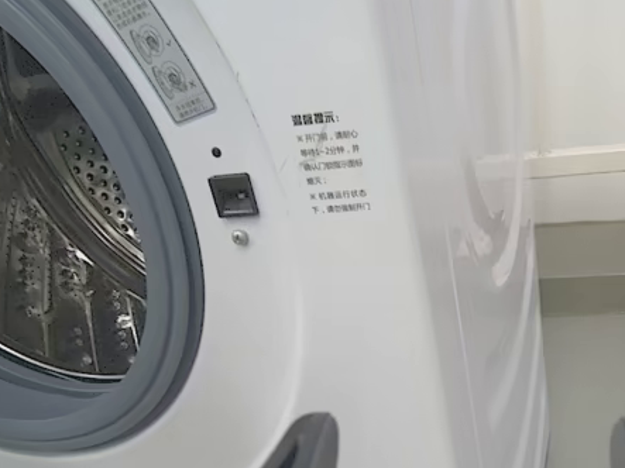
nearer item, point [469, 97] vs point [232, 66] = Point [232, 66].
sensor-to-point [342, 26] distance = 30.3 cm.
depth of point [237, 360] = 42.3 cm.
point [213, 362]/point [357, 82] farther from lens = Point [213, 362].
est. distance point [357, 82] to point [237, 360] = 19.1 cm.
point [319, 92] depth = 31.8 cm.
line length point [469, 97] to point [342, 26] = 12.8 cm.
true distance point [232, 66] to point [213, 362] = 18.4 cm.
